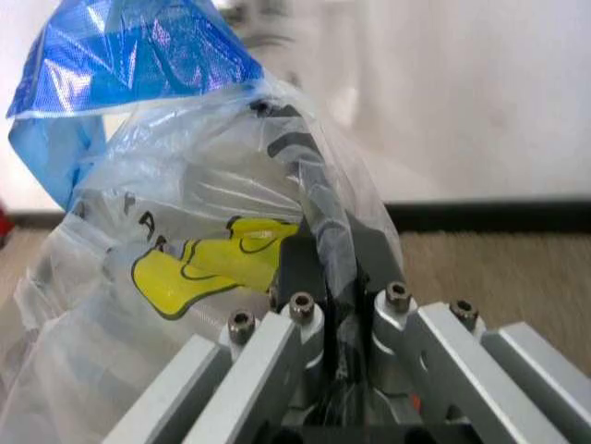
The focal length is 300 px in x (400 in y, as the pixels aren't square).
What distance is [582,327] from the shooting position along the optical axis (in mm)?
372

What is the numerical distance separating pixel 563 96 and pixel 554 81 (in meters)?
0.02

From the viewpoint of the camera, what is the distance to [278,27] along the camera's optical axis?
31.5 centimetres

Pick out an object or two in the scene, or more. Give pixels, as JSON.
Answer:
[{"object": "bag", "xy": [186, 186]}]

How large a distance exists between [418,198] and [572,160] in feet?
0.60

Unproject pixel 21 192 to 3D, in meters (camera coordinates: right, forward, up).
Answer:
(-0.657, 0.717, 0.058)

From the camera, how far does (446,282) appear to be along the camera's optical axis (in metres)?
0.44

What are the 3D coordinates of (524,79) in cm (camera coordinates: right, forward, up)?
(26.7, 34.0, 12.5)

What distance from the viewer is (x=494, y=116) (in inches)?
14.53

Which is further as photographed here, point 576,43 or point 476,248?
point 476,248

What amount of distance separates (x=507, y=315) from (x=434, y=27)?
295 millimetres

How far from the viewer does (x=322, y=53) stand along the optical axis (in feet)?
1.22

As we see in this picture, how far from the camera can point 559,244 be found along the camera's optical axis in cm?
43.4

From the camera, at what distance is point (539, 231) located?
17.42 inches

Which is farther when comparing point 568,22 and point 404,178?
point 404,178

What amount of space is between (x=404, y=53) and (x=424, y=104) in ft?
0.20

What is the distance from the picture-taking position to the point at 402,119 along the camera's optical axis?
0.40m

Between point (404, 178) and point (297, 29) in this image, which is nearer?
point (297, 29)
